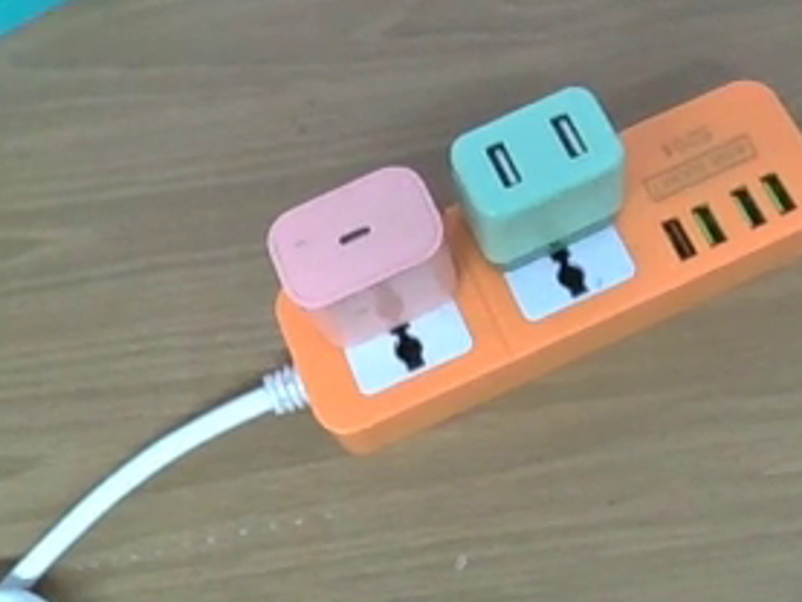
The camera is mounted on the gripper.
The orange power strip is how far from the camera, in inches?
13in
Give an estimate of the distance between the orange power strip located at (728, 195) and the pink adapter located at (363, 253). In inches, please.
4in
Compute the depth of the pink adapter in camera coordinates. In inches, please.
11in
